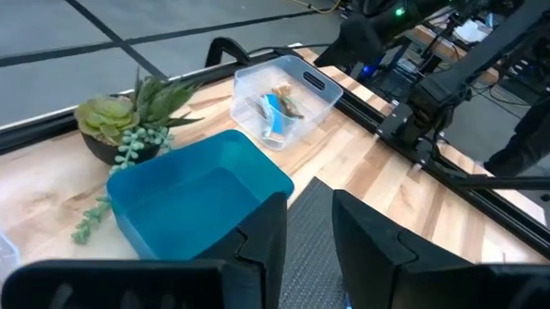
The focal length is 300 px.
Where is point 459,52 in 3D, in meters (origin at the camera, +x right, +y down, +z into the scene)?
(1.012, -0.563, 1.595)

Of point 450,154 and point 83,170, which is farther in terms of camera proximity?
point 450,154

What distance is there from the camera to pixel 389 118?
69.6 centimetres

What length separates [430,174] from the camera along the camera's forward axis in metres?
0.629

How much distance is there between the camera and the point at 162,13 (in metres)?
2.512

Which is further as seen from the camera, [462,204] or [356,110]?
[356,110]

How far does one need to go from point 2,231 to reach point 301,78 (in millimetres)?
534

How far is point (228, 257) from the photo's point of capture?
6.1 cm

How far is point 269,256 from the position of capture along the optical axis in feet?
0.216

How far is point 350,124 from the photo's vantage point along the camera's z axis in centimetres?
66.7

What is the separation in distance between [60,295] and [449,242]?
58.9 cm

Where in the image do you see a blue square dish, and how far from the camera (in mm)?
(195, 192), 405 mm

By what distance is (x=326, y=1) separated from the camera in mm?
4379

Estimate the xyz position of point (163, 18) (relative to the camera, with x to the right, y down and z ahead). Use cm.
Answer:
(-90.9, -111.0, 245.6)

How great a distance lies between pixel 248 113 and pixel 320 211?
0.211 metres

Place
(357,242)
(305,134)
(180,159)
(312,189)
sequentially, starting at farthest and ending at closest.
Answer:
(305,134) → (312,189) → (180,159) → (357,242)

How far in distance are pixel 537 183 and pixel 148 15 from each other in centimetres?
268.2

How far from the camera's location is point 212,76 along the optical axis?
0.593 meters

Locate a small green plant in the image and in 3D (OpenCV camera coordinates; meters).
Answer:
(125, 118), at (-0.176, -0.043, 0.357)
